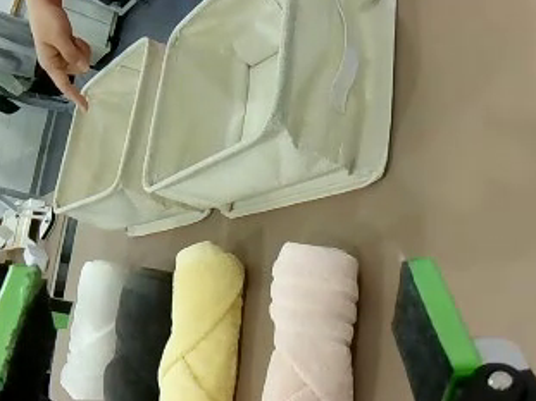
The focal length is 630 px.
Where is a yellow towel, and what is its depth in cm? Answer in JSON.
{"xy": [197, 372], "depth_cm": 60.6}
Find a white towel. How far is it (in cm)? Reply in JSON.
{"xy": [102, 277], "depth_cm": 89.9}
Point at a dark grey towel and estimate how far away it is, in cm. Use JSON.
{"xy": [143, 315], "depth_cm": 74.4}
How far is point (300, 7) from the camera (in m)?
0.531
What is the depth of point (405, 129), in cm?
54.2
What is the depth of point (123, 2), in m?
3.894
